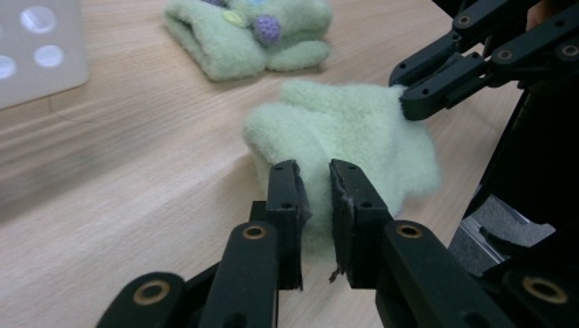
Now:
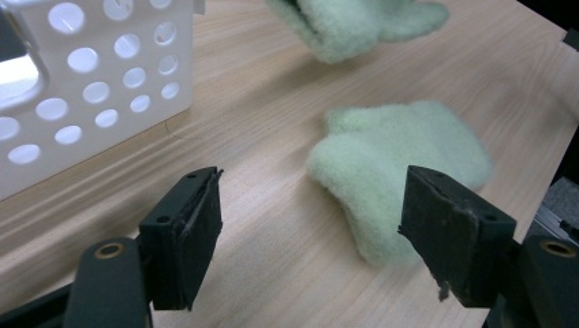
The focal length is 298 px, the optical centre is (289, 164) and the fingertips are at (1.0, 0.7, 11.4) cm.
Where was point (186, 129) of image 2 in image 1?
[77, 109]
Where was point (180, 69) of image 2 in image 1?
[64, 32]
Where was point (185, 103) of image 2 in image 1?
[77, 76]
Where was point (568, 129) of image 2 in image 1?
[491, 142]
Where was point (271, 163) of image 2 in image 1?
[184, 157]
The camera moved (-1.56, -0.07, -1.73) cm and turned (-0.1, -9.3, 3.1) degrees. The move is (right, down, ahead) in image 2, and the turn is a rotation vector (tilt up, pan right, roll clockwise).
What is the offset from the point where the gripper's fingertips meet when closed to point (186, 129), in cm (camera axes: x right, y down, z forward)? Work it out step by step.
In image 1: (77, 109)
Lens distortion: small
Corrected for the turn = (77, 109) rotated by (0.1, 9.3, -3.1) degrees = (140, 123)
Parallax in x = 140 − 186 = -46 px
Pixels from centre = 140 − 289 = -149 px
Depth = (focal length × move right − pixels from centre × move ahead) ÷ parallax = (298 × (-1.56) − (-149) × (-1.73)) ÷ (-46) = (-464.88 − 257.77) ÷ (-46) = -722.65 ÷ (-46) = 15.7 cm
Right of the camera = (x − centre x) × depth ÷ focal length = (186 − 289) × 15.7 ÷ 298 = -5.4 cm
Down from the camera = (y − centre y) × depth ÷ focal length = (129 − 164) × 15.7 ÷ 298 = -1.8 cm
From the fingertips = (right, down, depth) − fingertips = (-5.4, -1.8, 15.7) − (1.0, 0.7, 11.4) = (-6.4, -2.5, 4.3) cm
Between the fingers? no
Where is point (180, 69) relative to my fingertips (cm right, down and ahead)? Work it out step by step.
In image 1: (64, 32)
Lens distortion: small
Corrected for the turn = (64, 32) rotated by (0.1, 9.3, -3.1) degrees = (126, 54)
Parallax in x = 126 − 180 = -54 px
Pixels from centre = 126 − 289 = -163 px
Depth = (focal length × move right − pixels from centre × move ahead) ÷ parallax = (298 × (-1.56) − (-163) × (-1.73)) ÷ (-54) = (-464.88 − 281.99) ÷ (-54) = -746.87 ÷ (-54) = 13.8 cm
Right of the camera = (x − centre x) × depth ÷ focal length = (180 − 289) × 13.8 ÷ 298 = -5.0 cm
Down from the camera = (y − centre y) × depth ÷ focal length = (69 − 164) × 13.8 ÷ 298 = -4.4 cm
From the fingertips = (right, down, depth) − fingertips = (-5.0, -4.4, 13.8) − (1.0, 0.7, 11.4) = (-6.0, -5.1, 2.4) cm
Between the fingers? no
